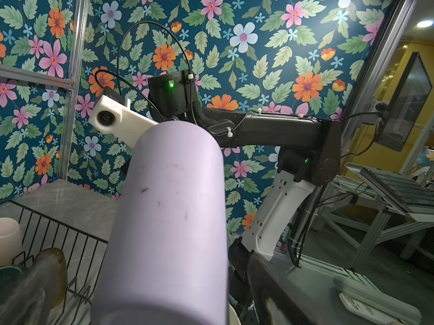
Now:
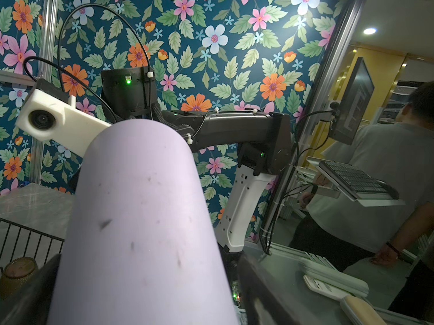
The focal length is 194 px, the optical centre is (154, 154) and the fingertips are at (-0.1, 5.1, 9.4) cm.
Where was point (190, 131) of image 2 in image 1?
[230, 125]
